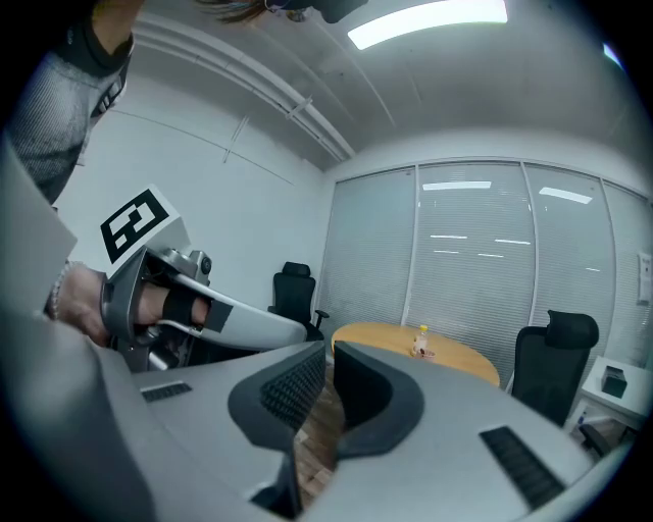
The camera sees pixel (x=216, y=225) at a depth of four feet.
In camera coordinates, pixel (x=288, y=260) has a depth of six feet.
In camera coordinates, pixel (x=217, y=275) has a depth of four feet.
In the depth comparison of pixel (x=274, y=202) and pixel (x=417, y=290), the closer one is pixel (x=417, y=290).
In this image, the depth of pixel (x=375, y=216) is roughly five feet.
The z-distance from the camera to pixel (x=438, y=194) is four feet.
